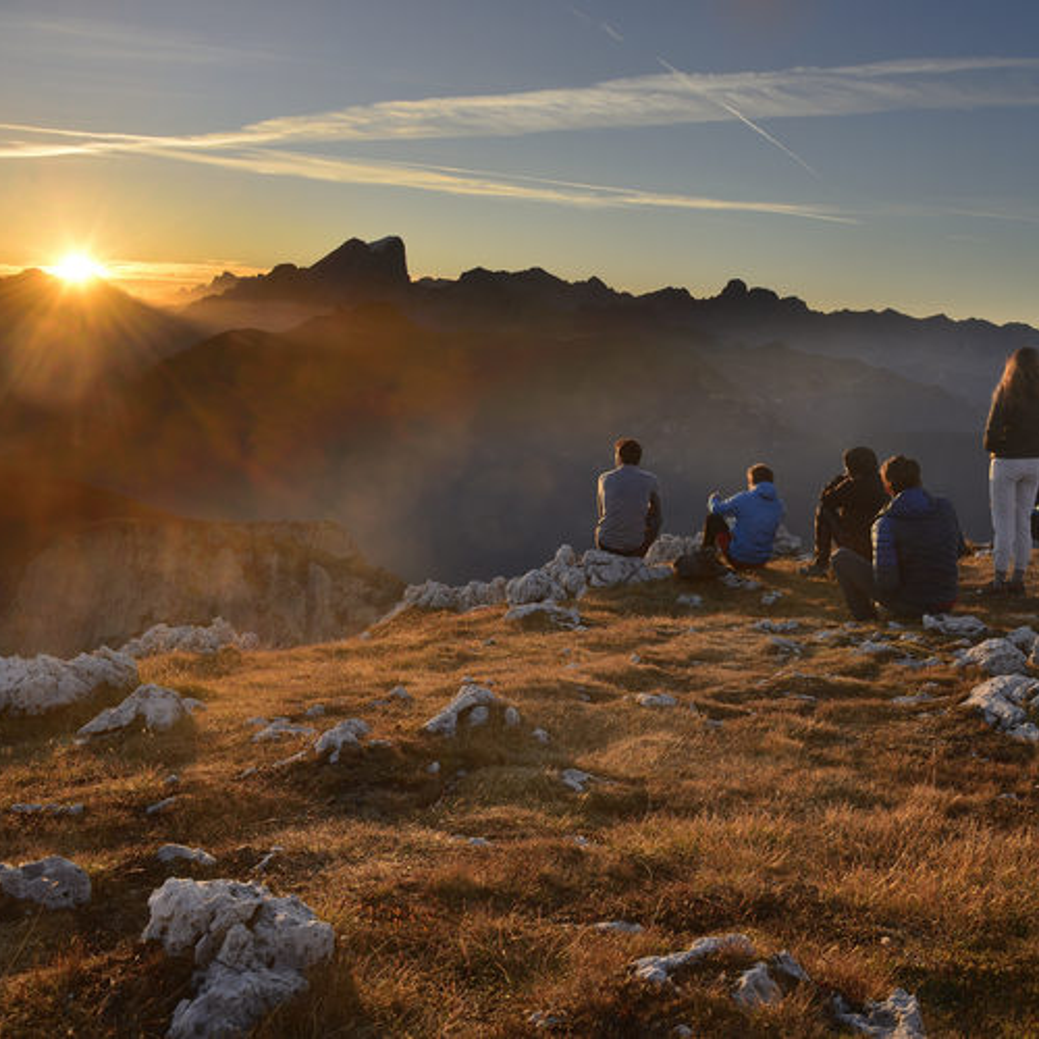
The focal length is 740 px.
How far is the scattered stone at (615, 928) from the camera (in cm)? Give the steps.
Edges: (593, 925), (642, 928)
Physical size ≈ 34.3 cm
Size in the image = √((642 − 593)² + (928 − 925)²) = 49 px
Distance from the camera = focal length × physical size / size in the image = 740 × 34.3 / 49 = 518.0 cm
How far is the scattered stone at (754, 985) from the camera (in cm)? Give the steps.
Edges: (733, 992), (782, 992)
Physical size ≈ 29.0 cm
Size in the image = 782 − 733 = 49 px
Distance from the camera = focal length × physical size / size in the image = 740 × 29.0 / 49 = 438.0 cm
